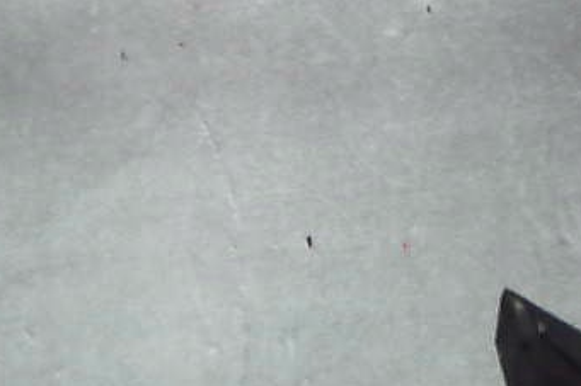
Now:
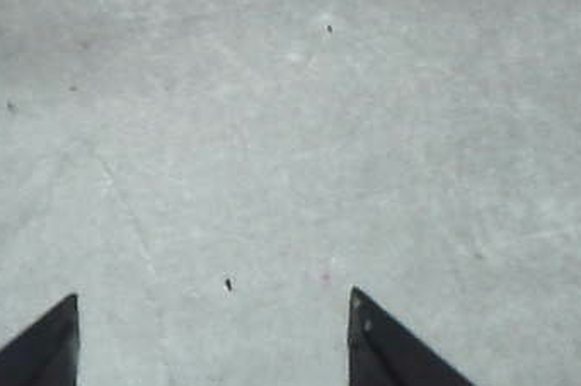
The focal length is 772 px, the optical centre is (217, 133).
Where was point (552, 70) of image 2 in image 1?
out of view
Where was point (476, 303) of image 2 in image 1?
[556, 288]
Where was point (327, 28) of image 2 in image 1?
[427, 8]
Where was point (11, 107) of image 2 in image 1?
[123, 56]
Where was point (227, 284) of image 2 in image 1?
[308, 241]
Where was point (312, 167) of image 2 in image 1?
[401, 138]
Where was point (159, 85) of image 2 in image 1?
[261, 48]
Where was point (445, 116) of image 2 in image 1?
[538, 102]
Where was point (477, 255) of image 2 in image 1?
[561, 241]
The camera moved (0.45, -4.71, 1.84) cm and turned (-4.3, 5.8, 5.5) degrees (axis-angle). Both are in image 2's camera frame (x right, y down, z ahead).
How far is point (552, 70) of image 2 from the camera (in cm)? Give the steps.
Match in image 1: out of view, so can't triangulate
Depth by eye ≈ 36.0 cm
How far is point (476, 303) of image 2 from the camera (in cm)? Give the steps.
Match in image 1: (556, 288)
Lens distortion: small
With the camera's turn undone = (556, 288) rotated by (4.3, -5.8, -5.5) degrees = (473, 196)
Disparity in y = 196 − 303 = -107 px
Pixels from centre = 196 − 133 = 63 px
Depth = (focal length × move down − pixels from centre × move ahead) / disparity = (772 × (-4.71) − 63 × 1.84) / (-107) = (-3636.12 − 115.92) / (-107) = -3752.04 / (-107) = 35.1 cm
